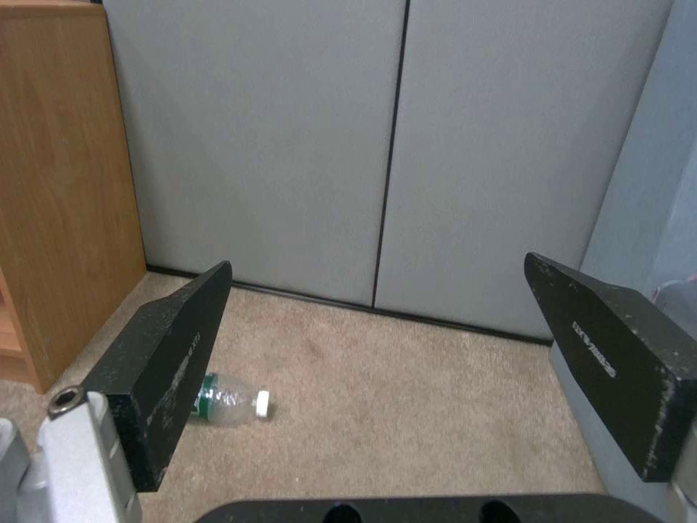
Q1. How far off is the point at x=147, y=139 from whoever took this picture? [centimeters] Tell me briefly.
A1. Depth: 74.2 centimetres.

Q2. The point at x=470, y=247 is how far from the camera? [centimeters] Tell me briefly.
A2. 76.2 centimetres or so.

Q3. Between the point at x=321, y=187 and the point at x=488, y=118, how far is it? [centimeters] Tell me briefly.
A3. Around 34.1 centimetres, point to point.

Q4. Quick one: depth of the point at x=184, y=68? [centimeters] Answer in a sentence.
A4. Its depth is about 67.7 centimetres.

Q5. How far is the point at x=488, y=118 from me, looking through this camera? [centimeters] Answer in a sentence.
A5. The point at x=488, y=118 sits about 64.9 centimetres away.

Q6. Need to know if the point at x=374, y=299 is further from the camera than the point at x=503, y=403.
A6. yes

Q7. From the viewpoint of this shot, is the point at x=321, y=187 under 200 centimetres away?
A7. yes

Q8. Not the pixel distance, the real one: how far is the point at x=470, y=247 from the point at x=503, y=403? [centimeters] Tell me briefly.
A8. Best guess: 24.8 centimetres.

